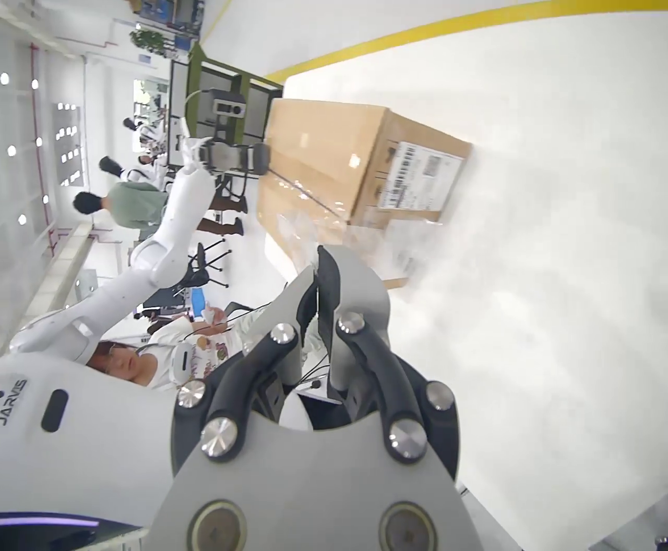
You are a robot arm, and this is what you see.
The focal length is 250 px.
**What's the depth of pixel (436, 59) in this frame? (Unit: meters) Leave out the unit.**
0.349

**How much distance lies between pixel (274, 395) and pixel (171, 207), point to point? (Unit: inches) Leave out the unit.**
25.8

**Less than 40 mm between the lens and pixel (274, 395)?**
No

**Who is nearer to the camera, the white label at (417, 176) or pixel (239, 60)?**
white label at (417, 176)

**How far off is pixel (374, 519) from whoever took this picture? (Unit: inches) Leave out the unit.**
1.8

